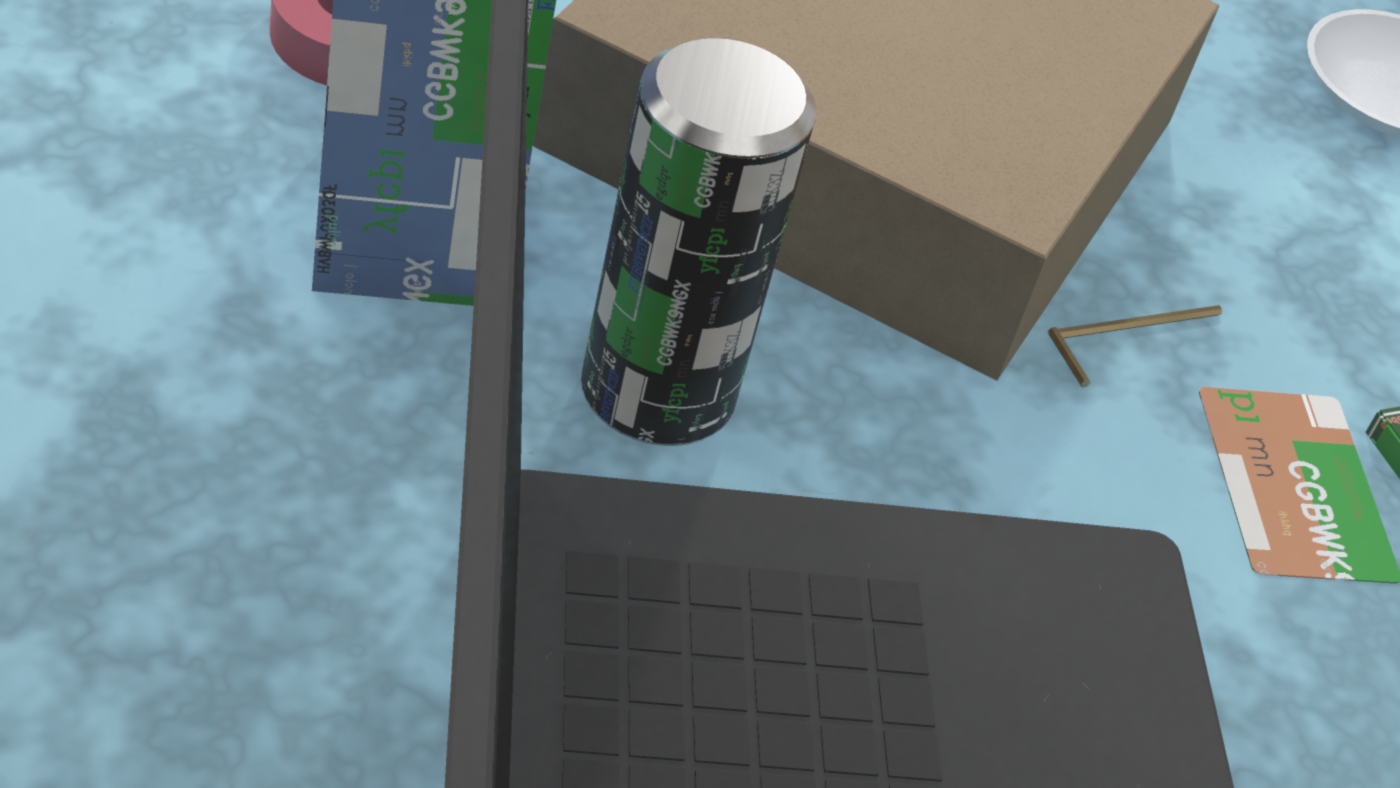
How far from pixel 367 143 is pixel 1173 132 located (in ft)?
1.177

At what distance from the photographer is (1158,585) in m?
0.717

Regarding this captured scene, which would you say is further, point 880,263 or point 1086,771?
point 880,263

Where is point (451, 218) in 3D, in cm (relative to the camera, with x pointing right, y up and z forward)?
(-8.2, 5.8, 73.5)

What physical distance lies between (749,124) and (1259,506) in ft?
0.802

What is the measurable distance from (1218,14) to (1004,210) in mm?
269

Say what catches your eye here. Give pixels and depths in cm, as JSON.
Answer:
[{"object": "box", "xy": [916, 138], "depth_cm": 77.4}, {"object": "can", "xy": [694, 238], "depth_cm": 66.5}]

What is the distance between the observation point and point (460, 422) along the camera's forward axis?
728 mm

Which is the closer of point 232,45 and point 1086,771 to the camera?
point 1086,771

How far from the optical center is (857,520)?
2.339 feet

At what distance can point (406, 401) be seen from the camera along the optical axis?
73.0 centimetres

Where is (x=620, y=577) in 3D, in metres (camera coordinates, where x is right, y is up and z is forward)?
(-0.024, -0.056, 0.680)

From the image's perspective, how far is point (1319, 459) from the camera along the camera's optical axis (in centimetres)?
78.7

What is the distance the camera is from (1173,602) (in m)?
0.713

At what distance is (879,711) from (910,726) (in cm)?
1.0

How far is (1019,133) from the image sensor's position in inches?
30.98

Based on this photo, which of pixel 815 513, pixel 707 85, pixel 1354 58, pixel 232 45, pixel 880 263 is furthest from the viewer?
pixel 1354 58

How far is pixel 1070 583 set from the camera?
71.1 cm
